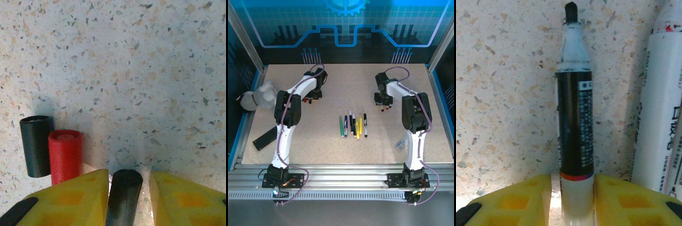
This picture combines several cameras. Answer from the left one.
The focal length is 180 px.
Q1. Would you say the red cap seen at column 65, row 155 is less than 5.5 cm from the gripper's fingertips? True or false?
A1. True.

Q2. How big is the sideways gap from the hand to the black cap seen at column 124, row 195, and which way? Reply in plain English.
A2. For the black cap seen at column 124, row 195: 0.2 cm to the left.

